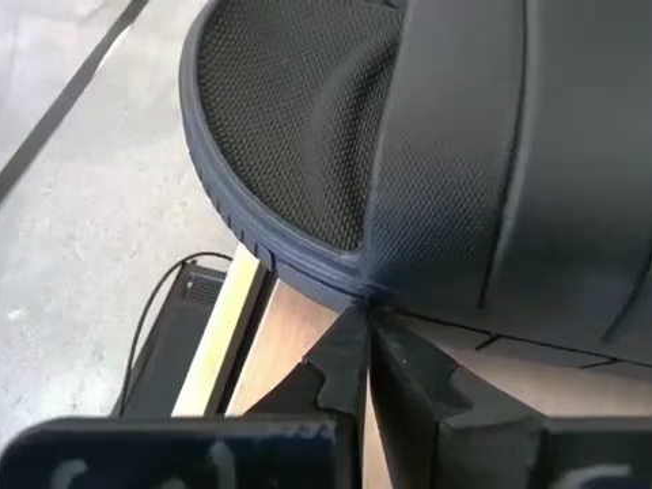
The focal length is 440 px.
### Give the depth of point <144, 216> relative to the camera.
The estimated depth of point <144, 216> from the camera is 138 cm.

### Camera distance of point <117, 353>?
The distance between the camera and point <117, 353> comes out to 118 cm.

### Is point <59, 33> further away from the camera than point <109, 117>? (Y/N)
Y

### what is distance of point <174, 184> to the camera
The distance between the lens and point <174, 184> is 144 cm.

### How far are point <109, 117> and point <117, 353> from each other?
Measured in 3D, the distance from point <109, 117> to point <117, 353> is 90 cm.

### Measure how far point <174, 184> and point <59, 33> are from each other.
The estimated distance from point <59, 33> to point <174, 184> is 103 cm.

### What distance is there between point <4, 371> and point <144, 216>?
The distance from point <4, 371> to point <144, 216> is 56 cm.

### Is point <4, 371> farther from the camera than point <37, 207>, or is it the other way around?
Ranking point <4, 371> and point <37, 207> by depth, the farther comes out as point <37, 207>.

